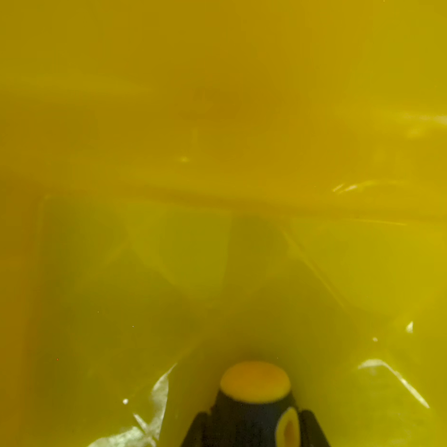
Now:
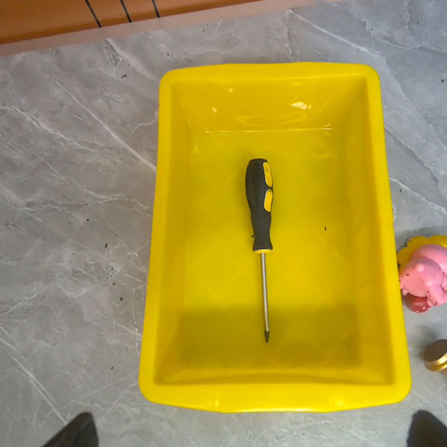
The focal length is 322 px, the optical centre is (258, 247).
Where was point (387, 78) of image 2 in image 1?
out of view
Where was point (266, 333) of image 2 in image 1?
out of view
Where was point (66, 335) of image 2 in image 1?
out of view
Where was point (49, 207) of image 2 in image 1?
out of view
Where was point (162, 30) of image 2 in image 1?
out of view
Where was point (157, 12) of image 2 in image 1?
out of view
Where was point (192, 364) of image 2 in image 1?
out of view
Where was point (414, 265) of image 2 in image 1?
out of view
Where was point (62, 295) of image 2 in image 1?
out of view
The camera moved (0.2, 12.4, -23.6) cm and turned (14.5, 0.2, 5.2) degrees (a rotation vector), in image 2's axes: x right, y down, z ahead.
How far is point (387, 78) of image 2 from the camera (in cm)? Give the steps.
Same point in image 1: out of view, so can't triangulate
Estimated depth ≈ 34.7 cm
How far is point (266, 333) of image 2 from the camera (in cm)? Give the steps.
Same point in image 1: out of view, so can't triangulate
Estimated depth ≈ 28.4 cm
